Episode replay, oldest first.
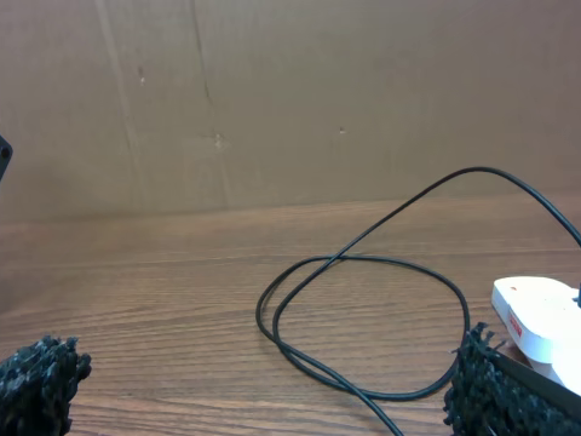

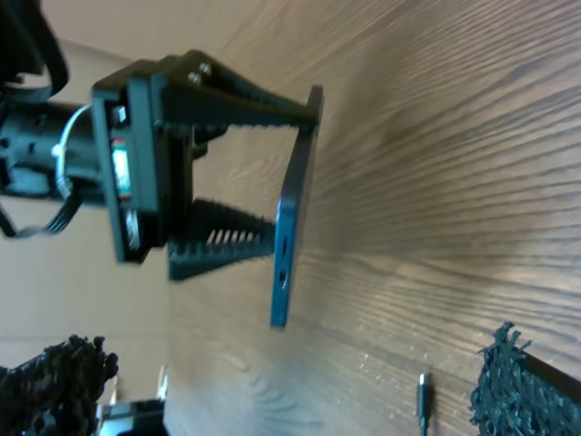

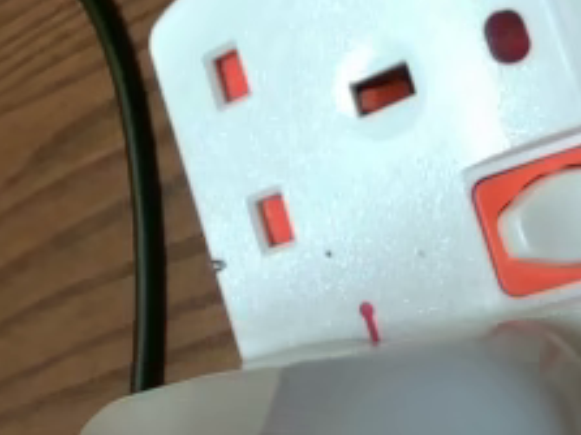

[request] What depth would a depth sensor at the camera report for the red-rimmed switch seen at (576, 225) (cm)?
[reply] 10.3
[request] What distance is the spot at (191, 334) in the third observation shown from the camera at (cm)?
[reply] 16.4
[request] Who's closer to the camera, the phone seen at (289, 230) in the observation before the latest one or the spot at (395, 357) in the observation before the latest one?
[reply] phone seen at (289, 230) in the observation before the latest one
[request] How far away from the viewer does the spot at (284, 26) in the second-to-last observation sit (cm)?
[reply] 52.7
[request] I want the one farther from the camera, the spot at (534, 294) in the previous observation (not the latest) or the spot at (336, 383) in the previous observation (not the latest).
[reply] spot at (336, 383) in the previous observation (not the latest)
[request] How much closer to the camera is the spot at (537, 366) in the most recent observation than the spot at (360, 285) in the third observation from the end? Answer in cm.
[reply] 34.9
